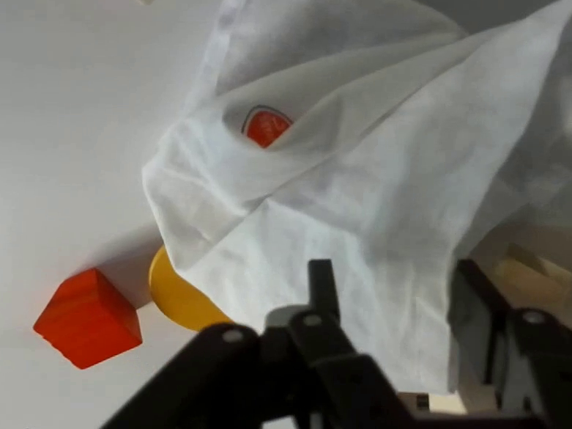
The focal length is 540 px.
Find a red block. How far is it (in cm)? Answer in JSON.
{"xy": [89, 323], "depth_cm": 28.3}
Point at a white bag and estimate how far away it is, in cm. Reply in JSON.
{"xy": [379, 128], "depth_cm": 18.5}
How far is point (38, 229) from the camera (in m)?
0.28
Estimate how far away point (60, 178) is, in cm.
26.8
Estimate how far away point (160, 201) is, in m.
0.23
